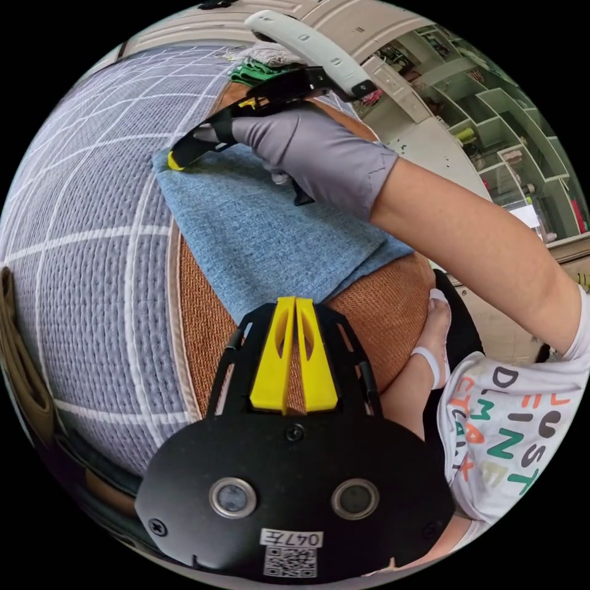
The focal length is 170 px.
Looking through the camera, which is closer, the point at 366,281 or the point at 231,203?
the point at 231,203

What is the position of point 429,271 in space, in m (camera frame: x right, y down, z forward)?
(0.707, -0.155, 0.762)

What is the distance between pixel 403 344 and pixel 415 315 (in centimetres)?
14.8

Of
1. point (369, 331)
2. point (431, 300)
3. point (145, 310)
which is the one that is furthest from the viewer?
point (431, 300)

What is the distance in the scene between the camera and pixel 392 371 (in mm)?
543

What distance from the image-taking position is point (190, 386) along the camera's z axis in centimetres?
25.3

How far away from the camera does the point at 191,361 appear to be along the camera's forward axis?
10.43 inches

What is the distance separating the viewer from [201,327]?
287 millimetres

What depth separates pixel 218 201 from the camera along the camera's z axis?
0.32m

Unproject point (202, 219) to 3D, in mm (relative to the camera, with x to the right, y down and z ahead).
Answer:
(-192, -166, 299)

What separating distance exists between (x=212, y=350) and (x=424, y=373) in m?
0.71

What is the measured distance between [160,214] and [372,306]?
0.61m

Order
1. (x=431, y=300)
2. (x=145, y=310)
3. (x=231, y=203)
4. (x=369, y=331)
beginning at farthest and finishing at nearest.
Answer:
(x=431, y=300), (x=369, y=331), (x=231, y=203), (x=145, y=310)

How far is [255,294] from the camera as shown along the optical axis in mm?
327

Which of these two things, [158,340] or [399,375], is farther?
[399,375]

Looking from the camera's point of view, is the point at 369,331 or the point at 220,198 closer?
the point at 220,198

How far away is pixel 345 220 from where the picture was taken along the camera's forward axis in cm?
47.1

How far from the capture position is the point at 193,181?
0.29m

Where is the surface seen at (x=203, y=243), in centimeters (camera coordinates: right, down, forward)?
(-18.1, -11.2, 29.7)

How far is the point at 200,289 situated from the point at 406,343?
0.70m

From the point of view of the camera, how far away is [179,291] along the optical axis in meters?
0.27

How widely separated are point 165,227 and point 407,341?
83.6 centimetres

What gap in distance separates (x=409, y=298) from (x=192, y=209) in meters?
0.77
